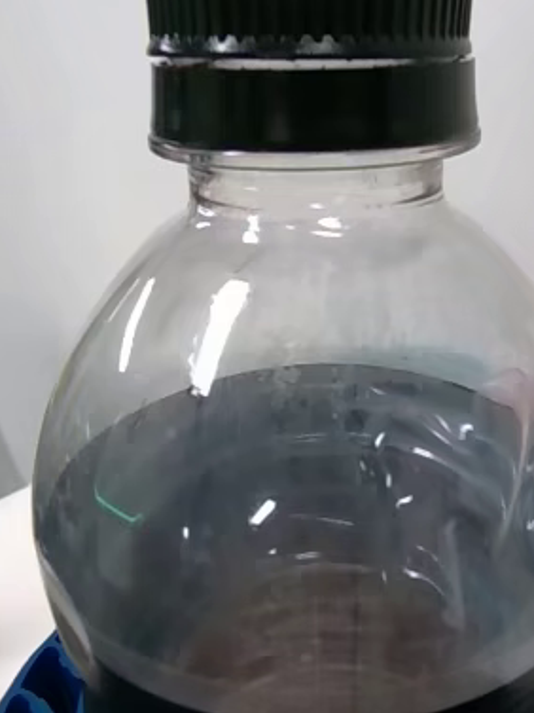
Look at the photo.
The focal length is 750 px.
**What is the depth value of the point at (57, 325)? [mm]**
1134 mm

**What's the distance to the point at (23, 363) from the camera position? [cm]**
130.7 cm

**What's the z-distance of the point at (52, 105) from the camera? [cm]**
89.9 cm

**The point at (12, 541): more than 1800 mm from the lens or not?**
No

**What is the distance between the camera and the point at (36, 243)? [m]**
1.083 m

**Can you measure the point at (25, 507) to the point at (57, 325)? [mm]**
302 mm

